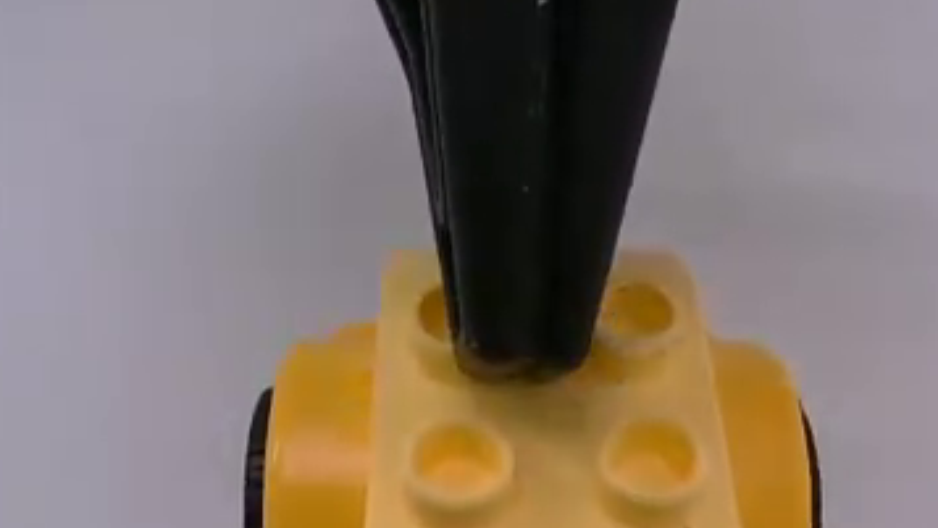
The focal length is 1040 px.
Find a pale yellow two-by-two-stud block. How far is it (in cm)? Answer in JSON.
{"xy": [555, 526], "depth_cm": 8.8}
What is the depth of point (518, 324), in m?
0.083
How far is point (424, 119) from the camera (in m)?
0.094
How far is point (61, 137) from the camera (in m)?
0.183
